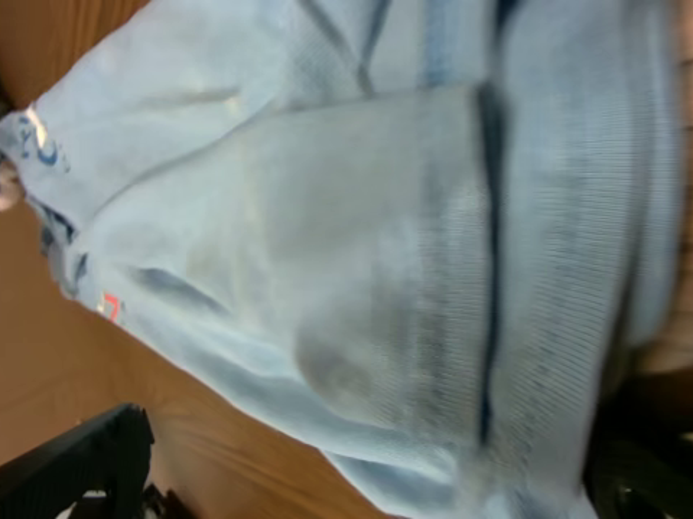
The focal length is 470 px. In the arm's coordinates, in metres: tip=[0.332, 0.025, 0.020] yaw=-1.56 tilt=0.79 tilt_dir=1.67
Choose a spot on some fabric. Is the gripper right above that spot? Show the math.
Fabric: pixel (481, 167)
Going straight down, the gripper lands at: (430, 379)
Gap right in the picture ≈ 0.003 m
Gap up in the picture ≈ 0.048 m
Picture right, in the arm's axes = (cos(yaw), sin(yaw)) = (cos(-1.56), sin(-1.56)) = (0.011, -1.000)
Picture up, in the arm's axes = (-sin(yaw), cos(yaw)) = (1.000, 0.011)
Move = gap right * picture right + gap up * picture up = 0.003 * (0.011, -1.000) + 0.048 * (1.000, 0.011) = (0.048, -0.002) m
Goal = tip + move = (0.332, 0.025) + (0.048, -0.002) = (0.380, 0.023) m
Length of the move = sqrt(0.048^2 + (-0.002)^2) = 0.048 m
Lined up (within 0.02 m)? 0.048 >= 0.02, so no
